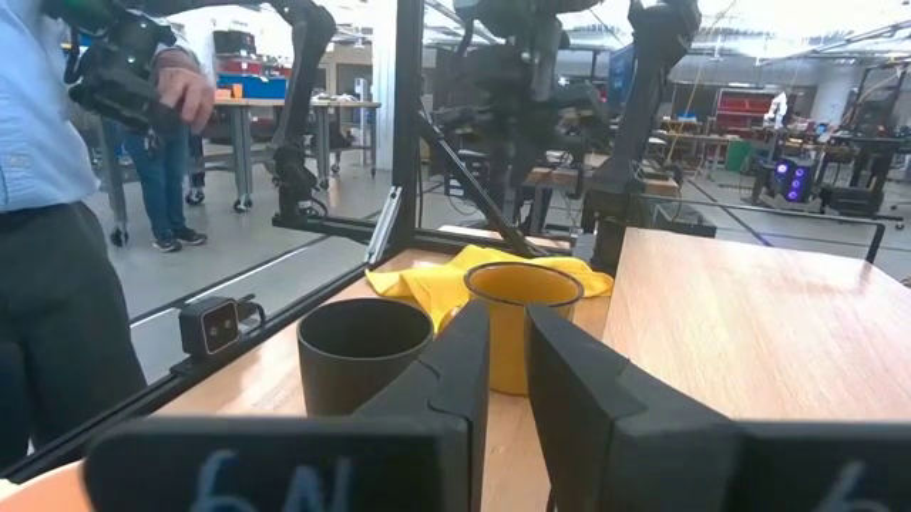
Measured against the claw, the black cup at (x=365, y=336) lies left.
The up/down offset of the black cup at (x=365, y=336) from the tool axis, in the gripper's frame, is 95 millimeters down.
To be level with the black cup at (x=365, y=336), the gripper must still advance 163 millimeters.
